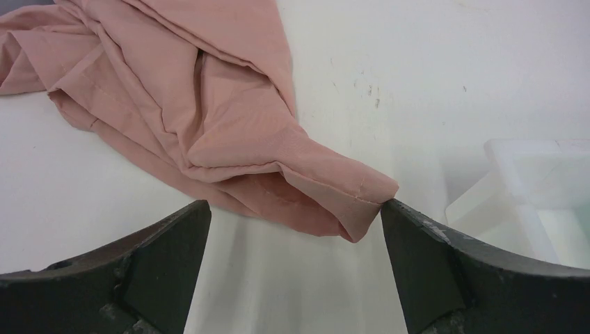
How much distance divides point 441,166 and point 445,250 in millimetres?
171

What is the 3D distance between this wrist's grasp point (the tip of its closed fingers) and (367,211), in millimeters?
36

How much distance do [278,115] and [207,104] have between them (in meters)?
0.059

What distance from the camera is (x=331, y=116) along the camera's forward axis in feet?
0.855

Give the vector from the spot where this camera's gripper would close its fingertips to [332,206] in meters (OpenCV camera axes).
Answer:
(0.019, 0.001, 0.005)

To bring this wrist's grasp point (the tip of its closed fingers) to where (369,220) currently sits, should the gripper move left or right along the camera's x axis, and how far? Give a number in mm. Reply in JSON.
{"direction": "right", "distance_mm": 38}

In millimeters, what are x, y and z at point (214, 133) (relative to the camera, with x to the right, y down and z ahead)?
(-58, -24, 203)

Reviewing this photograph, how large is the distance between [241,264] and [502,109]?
26.4cm

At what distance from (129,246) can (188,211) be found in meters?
0.036

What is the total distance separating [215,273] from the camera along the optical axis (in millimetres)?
192

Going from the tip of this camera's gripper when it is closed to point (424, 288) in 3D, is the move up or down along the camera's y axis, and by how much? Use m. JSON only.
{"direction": "down", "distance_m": 0.022}

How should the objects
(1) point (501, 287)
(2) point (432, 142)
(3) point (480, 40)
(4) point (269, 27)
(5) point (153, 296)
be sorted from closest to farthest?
(1) point (501, 287) → (5) point (153, 296) → (2) point (432, 142) → (4) point (269, 27) → (3) point (480, 40)

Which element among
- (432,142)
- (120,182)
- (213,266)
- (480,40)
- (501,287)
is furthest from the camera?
(480,40)

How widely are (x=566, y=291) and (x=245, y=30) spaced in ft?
0.867

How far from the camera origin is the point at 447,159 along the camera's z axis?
0.243 metres

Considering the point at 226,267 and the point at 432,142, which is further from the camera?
the point at 432,142

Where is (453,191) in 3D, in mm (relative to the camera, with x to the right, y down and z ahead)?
(117, 18, 229)

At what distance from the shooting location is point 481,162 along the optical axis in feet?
0.797

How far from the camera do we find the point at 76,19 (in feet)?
0.850

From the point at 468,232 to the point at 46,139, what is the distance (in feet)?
1.047

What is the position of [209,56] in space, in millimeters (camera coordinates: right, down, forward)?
(-73, -90, 242)

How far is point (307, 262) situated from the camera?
0.198 meters

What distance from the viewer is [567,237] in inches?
8.37

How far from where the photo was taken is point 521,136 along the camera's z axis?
258mm

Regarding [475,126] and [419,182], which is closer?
[419,182]

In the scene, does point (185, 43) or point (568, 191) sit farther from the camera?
point (185, 43)

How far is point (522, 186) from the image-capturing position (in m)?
0.145
